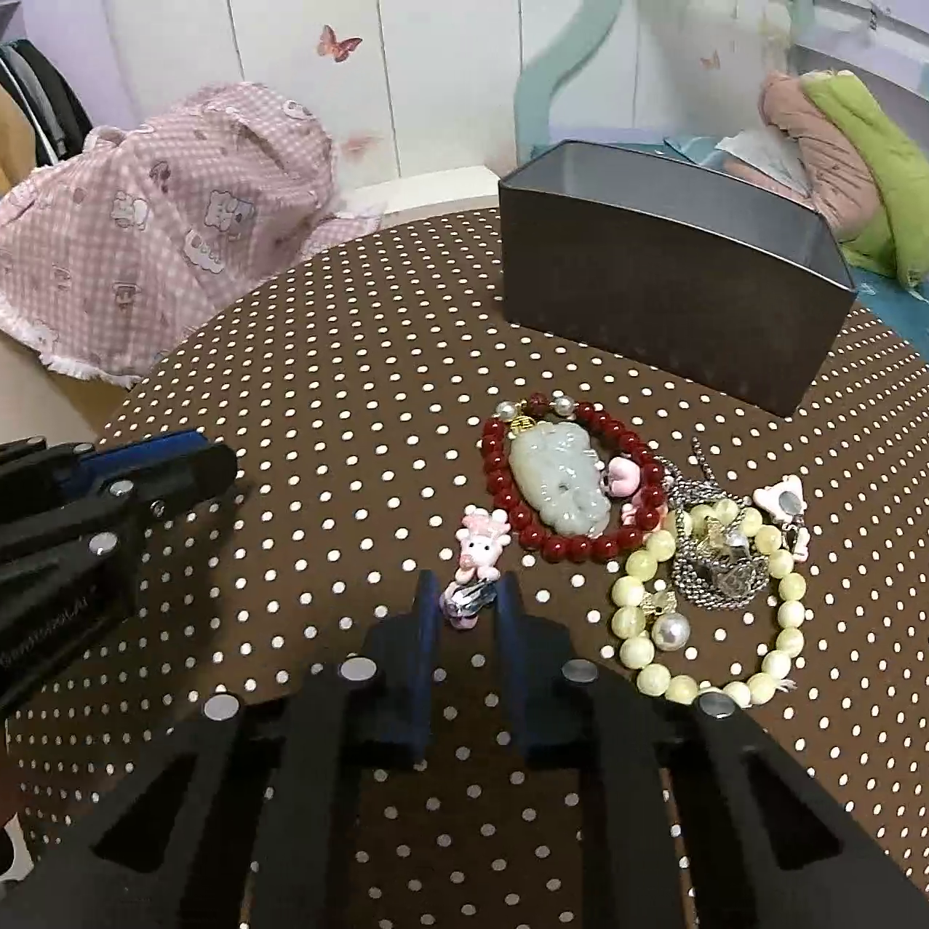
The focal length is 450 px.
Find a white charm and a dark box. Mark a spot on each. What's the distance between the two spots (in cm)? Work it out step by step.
White charm: pixel (552, 457), depth ≈ 14.8 cm
Dark box: pixel (682, 267), depth ≈ 13.6 cm
Difference across the image ≈ 8.5 cm
Depth difference = 14.8 - 13.6 = 1.2 cm
Straight-line distance = √(difference across the image² + depth difference²) = √(8.5² + 1.2²) = 8.6 cm
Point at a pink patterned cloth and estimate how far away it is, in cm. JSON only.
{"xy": [120, 247], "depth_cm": 47.1}
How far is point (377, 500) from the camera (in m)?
0.15
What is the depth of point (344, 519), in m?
0.15
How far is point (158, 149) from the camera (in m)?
0.43
